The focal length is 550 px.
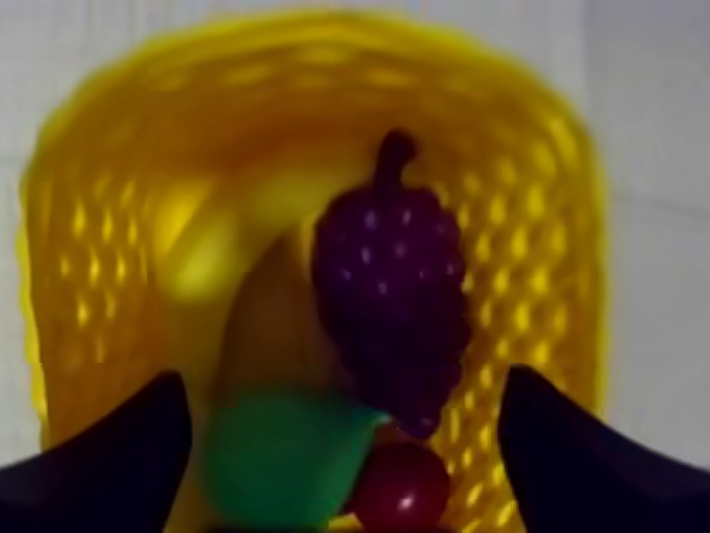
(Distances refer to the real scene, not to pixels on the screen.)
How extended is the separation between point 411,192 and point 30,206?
13.8 centimetres

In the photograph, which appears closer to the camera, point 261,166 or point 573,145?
point 573,145

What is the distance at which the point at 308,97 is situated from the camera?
19.2cm

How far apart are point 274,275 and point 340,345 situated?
41 mm

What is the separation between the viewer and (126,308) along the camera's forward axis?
0.18m

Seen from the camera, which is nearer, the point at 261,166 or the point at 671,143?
the point at 261,166

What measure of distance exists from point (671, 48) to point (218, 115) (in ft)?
0.95

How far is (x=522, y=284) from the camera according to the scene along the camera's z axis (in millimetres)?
213

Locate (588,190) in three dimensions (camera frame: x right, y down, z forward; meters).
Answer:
(0.080, -0.026, 0.175)

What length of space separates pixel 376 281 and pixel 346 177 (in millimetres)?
45

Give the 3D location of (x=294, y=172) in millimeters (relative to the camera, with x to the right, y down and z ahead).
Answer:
(-24, -38, 218)

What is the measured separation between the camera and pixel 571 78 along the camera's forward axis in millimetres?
279

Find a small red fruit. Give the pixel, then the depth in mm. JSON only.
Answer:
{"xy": [400, 486], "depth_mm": 221}

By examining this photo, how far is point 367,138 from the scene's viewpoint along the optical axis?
21.8 cm

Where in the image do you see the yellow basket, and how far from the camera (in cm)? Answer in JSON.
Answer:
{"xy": [88, 214], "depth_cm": 15.6}

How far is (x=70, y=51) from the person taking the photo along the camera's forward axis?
22.6 centimetres

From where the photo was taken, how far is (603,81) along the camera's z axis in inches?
11.15

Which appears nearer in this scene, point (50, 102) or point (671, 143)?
point (50, 102)

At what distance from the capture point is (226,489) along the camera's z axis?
7.60 inches

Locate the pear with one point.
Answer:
(279, 461)
